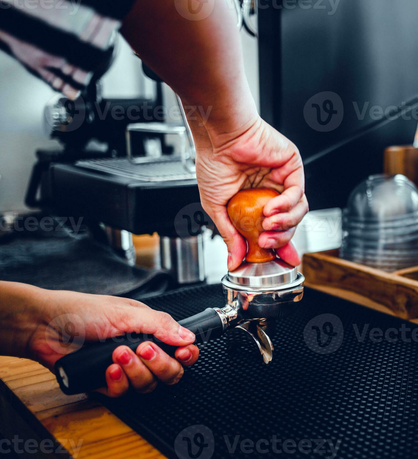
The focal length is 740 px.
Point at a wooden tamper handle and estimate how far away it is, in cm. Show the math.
Position in the image: (251, 220)
Edges: (248, 189), (256, 262)
Size in pixels = √((256 - 248)² + (262 - 189)²) = 73 px
Real size ≈ 6.4 cm
Depth = focal length · real size / size in pixels = 740 · 6.4 / 73 = 64.9 cm
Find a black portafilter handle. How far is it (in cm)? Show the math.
Position in the image: (100, 353)
Edges: (57, 378), (220, 317)
Size in pixels = √((220 - 57)² + (378 - 317)²) = 174 px
Real size ≈ 13.5 cm
Depth = focal length · real size / size in pixels = 740 · 13.5 / 174 = 57.4 cm
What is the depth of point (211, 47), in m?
0.599
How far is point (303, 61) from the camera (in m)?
0.880
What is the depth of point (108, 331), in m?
0.611
